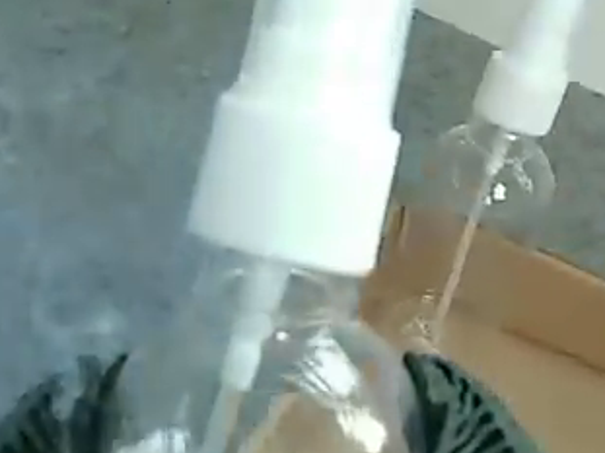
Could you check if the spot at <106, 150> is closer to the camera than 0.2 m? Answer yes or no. No
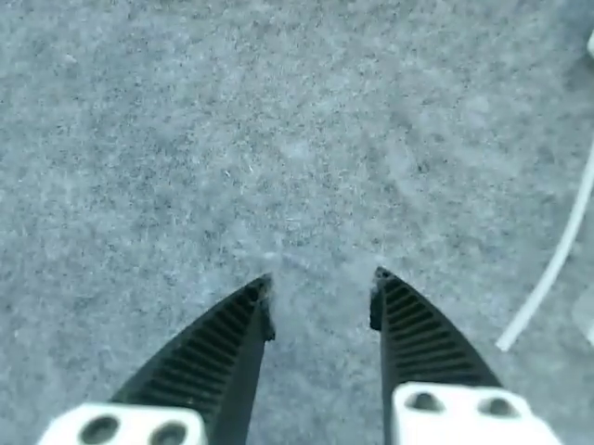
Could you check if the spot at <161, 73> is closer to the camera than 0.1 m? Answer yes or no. No
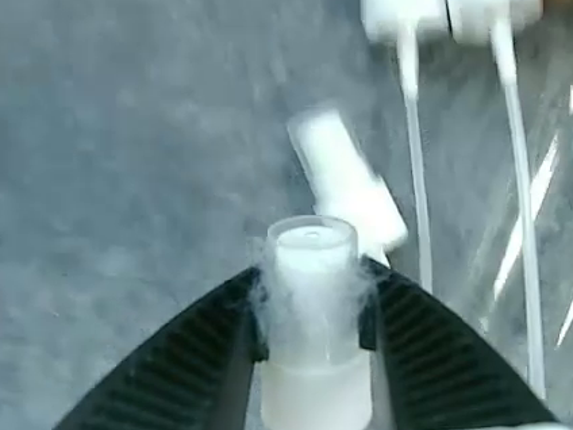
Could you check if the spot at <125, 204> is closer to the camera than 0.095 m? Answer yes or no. No
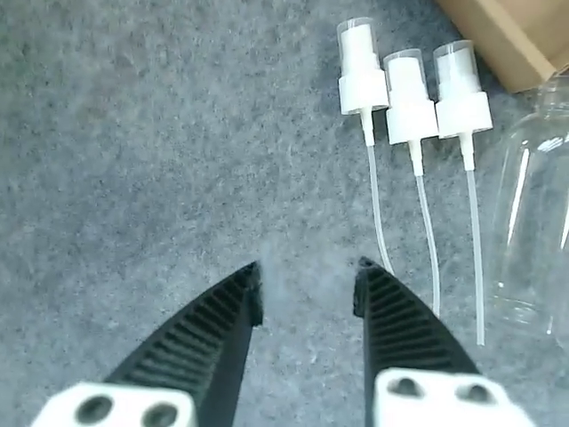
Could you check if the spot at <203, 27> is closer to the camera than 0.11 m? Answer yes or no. No
